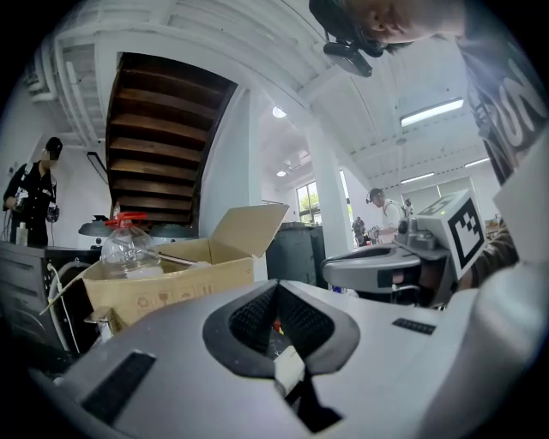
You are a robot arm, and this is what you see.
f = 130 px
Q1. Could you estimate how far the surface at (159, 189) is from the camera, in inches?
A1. Depth: 55.3 in.

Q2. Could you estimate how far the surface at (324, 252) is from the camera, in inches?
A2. Depth: 58.2 in.

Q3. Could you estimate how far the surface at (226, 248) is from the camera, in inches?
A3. Depth: 25.1 in.

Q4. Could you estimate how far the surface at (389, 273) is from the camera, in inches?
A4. Depth: 3.7 in.

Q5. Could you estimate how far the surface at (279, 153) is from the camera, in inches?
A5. Depth: 123.1 in.

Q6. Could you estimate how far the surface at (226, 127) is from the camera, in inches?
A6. Depth: 55.4 in.

